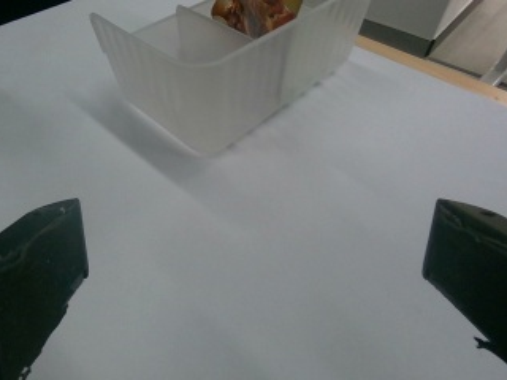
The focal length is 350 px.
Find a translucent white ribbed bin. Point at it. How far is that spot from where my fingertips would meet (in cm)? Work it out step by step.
Where the fingertips would meet: at (251, 216), depth ≈ 11.2 cm
Translucent white ribbed bin: at (230, 75), depth ≈ 22.5 cm
Forward = object depth - fingertip depth = 22.5 - 11.2 = 11.3 cm
Right of the fingertips ≈ -0.4 cm
Down from the fingertips ≈ -8.4 cm
Total distance = √(forward² + right² + down²) = √(11.3² + (-0.4)² + (-8.4)²) = 14.1 cm
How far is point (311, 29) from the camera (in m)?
0.26
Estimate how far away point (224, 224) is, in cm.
24.6
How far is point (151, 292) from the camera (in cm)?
21.6
